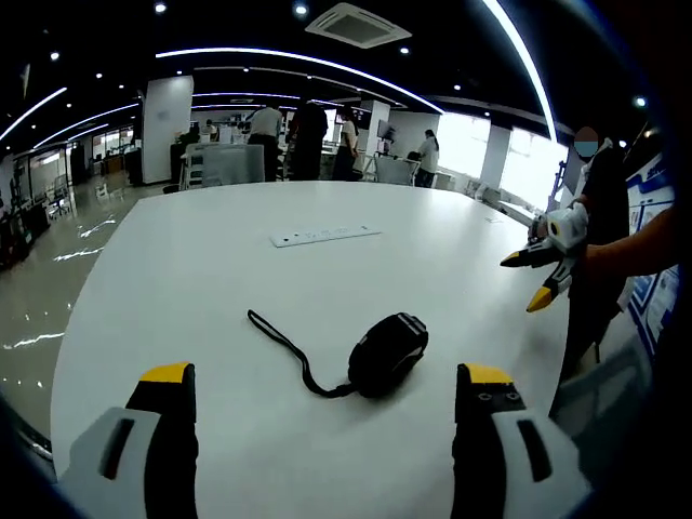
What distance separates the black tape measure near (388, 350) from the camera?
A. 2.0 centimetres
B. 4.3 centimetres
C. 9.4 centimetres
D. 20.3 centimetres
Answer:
D. 20.3 centimetres
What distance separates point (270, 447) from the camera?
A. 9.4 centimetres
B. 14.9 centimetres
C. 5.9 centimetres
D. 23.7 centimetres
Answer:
B. 14.9 centimetres
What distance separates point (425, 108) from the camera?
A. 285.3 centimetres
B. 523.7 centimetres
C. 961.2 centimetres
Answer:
B. 523.7 centimetres
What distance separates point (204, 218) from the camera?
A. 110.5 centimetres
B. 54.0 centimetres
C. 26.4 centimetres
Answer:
B. 54.0 centimetres
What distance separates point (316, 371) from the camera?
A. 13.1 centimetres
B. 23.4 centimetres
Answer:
B. 23.4 centimetres
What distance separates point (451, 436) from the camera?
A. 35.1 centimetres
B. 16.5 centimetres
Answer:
B. 16.5 centimetres
